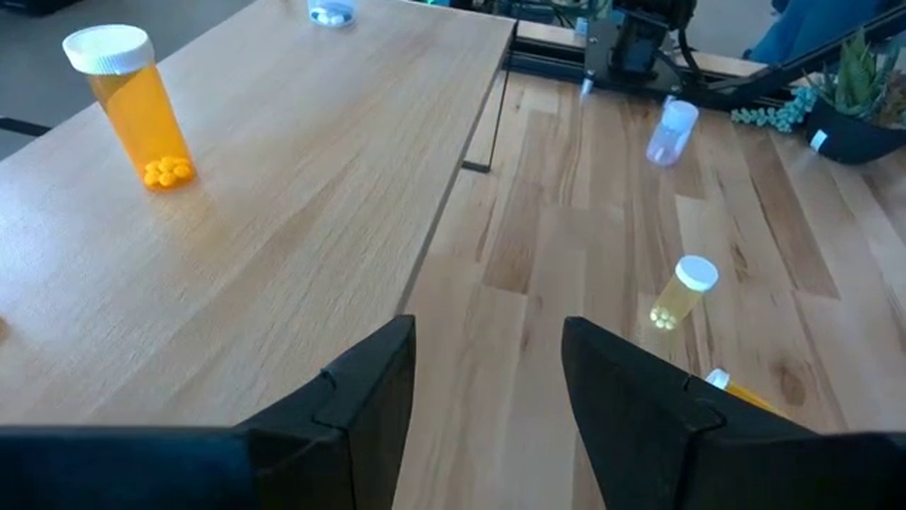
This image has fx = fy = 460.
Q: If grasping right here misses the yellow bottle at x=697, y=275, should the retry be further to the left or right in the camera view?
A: Right
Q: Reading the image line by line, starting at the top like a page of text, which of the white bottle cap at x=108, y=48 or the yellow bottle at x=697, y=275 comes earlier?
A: The white bottle cap
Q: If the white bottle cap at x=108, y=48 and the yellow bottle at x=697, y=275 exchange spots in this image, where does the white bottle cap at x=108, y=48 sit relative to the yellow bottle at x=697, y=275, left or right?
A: Right
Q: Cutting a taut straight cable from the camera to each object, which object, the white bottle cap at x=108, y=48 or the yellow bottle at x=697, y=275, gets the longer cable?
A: The yellow bottle
